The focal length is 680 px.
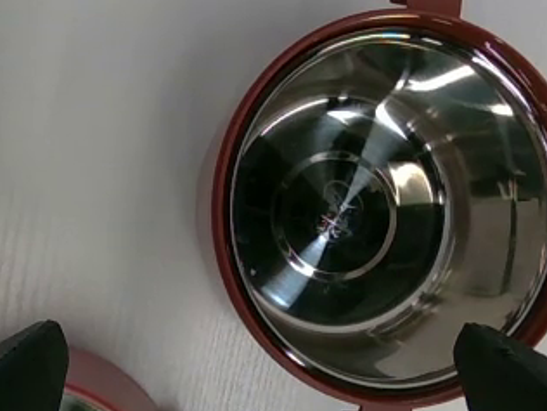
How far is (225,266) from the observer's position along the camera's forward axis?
8.96 inches

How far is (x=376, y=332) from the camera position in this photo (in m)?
0.32

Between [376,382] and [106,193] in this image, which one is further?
[106,193]

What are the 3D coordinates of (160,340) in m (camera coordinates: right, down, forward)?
(-0.054, 0.064, 0.316)

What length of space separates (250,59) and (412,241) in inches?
4.58

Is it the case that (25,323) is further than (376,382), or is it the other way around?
(25,323)

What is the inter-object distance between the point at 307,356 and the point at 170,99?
14.3 cm

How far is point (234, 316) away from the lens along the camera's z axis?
32.3cm

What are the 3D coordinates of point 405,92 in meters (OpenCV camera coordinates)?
(0.056, -0.047, 0.291)

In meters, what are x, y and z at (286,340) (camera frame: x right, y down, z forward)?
(0.005, 0.048, 0.236)

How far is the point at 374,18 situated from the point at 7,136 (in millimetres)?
170

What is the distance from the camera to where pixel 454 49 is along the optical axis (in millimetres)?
252

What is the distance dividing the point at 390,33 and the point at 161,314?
0.16m

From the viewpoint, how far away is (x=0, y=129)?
0.996 ft

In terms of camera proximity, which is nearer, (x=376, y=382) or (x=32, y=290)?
(x=376, y=382)

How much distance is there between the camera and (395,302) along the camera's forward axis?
0.32 m

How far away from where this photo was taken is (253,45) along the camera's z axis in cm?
32.8

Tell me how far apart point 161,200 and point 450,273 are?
0.14 m

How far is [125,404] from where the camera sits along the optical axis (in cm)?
26.4

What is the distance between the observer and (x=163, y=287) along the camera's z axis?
1.039ft

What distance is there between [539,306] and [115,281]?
184mm
